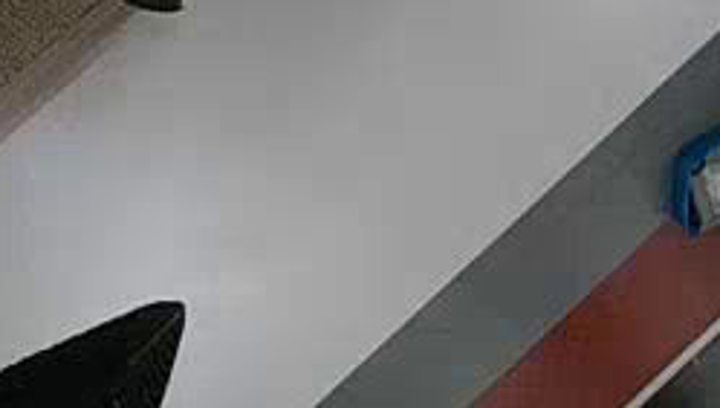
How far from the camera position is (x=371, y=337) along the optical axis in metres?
0.318

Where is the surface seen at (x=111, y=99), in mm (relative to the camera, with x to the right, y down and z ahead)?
(-78, -33, 205)

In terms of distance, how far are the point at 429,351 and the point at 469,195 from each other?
1488 millimetres

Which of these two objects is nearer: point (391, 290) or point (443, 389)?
point (391, 290)

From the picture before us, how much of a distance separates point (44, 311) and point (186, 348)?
58 millimetres

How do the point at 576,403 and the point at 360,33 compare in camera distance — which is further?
the point at 576,403

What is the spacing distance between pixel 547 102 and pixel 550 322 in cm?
174.7

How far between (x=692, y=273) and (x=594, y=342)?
1.450 feet

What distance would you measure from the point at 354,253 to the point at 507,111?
9.2 centimetres

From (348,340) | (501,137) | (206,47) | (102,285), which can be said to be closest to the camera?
(206,47)

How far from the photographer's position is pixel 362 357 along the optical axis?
323 millimetres

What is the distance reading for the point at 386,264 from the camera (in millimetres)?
294

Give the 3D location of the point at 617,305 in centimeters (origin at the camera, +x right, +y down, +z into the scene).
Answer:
(85.2, 33.6, 202.6)

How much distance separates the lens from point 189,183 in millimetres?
232

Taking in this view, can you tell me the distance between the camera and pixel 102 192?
0.728 feet

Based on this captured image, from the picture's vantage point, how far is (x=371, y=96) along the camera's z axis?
0.241 m

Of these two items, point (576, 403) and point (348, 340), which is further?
point (576, 403)

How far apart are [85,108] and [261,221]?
3.07 inches

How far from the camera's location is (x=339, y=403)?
168.1 centimetres

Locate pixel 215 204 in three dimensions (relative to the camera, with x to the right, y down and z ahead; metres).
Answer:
(-0.053, 0.000, 0.241)

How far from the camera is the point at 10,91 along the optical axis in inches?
7.58

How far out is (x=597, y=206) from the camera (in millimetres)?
1676

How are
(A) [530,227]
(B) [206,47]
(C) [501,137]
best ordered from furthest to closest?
(A) [530,227] → (C) [501,137] → (B) [206,47]
